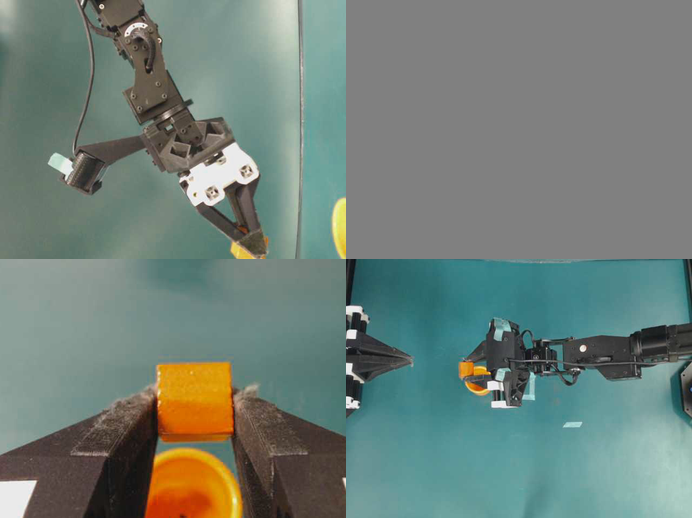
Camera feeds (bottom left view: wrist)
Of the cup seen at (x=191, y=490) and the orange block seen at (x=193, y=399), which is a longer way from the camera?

the cup

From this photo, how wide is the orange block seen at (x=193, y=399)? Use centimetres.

2.6 cm

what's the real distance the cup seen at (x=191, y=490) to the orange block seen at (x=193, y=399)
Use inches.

5.8 in

